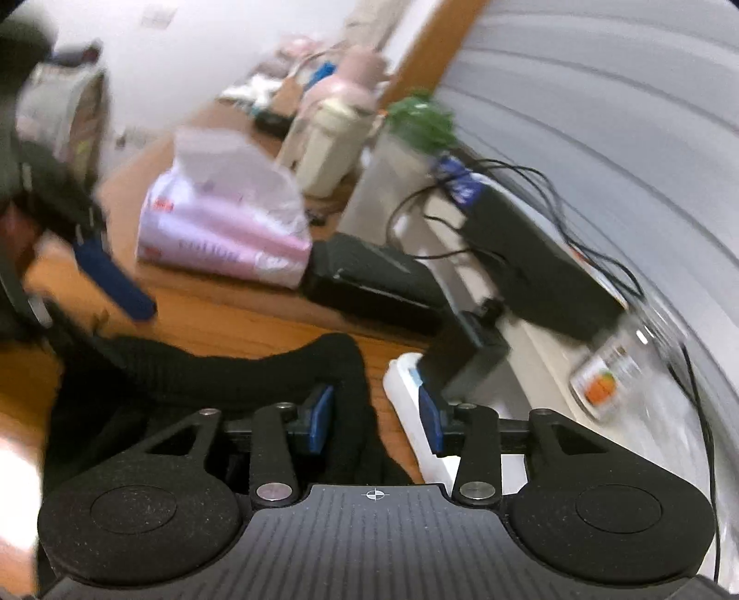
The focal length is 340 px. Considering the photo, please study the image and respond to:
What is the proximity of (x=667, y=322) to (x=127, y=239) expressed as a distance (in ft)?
1.380

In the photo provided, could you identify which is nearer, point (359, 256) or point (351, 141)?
point (359, 256)

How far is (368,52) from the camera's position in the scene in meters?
0.453

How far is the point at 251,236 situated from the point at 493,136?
1.261ft

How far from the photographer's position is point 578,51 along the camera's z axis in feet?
1.023

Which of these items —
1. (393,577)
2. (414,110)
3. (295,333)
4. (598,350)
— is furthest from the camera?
(414,110)

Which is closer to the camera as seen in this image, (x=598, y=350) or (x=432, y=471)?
(x=598, y=350)

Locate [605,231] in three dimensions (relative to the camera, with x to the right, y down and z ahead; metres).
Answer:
(0.215, -0.073, 0.272)

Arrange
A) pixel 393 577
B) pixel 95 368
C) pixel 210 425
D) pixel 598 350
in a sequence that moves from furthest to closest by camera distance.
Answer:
pixel 598 350 → pixel 95 368 → pixel 210 425 → pixel 393 577

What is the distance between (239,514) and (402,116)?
0.393 metres

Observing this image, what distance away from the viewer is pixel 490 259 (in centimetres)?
24.7

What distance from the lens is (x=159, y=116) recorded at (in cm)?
108.6

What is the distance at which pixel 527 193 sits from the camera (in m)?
0.359

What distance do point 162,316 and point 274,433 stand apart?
192 millimetres

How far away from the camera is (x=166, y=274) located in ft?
0.812

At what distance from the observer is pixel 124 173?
317mm

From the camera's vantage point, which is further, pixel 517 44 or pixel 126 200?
pixel 517 44

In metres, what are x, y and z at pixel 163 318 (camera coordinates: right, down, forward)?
(-0.155, 0.007, 0.218)

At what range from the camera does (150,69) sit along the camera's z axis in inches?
37.52

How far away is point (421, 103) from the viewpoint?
0.341m

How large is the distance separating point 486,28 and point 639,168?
0.545m

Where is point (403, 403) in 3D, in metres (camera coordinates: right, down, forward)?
(0.019, 0.070, 0.248)

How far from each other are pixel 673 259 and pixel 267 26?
1425 mm
